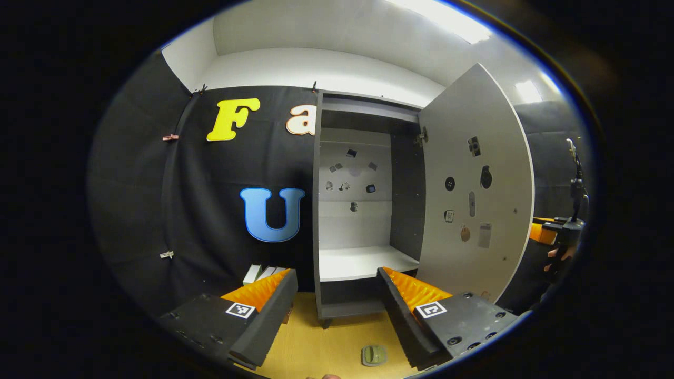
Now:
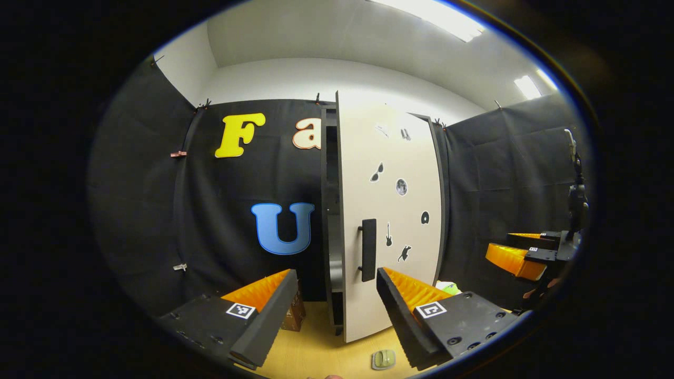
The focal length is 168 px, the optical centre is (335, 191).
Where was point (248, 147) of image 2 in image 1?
[240, 131]
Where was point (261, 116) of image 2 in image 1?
[256, 101]
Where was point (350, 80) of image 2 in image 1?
[348, 72]
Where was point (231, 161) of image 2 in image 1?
[223, 145]
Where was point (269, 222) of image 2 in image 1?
[258, 208]
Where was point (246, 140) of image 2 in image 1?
[239, 124]
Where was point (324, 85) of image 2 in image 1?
[322, 75]
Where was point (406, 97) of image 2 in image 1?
[403, 90]
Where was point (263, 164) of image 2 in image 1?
[255, 148]
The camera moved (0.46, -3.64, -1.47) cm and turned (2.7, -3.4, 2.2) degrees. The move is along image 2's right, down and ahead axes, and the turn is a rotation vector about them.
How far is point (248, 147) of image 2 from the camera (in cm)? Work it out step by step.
In image 1: (240, 131)
Lens distortion: too large to triangulate
Depth by eye ≈ 83.7 cm
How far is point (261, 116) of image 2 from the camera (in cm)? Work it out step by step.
In image 1: (256, 101)
Lens distortion: too large to triangulate
Depth by eye ≈ 88.0 cm
